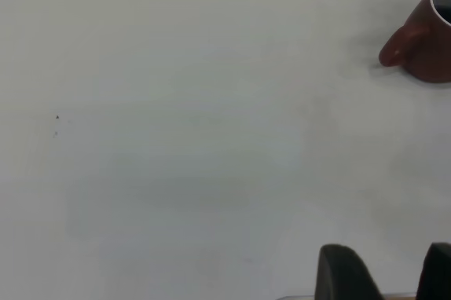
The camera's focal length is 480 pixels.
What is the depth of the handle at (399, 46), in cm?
52.5
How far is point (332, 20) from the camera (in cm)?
61.8
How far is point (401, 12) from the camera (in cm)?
62.5
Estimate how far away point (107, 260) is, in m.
0.482
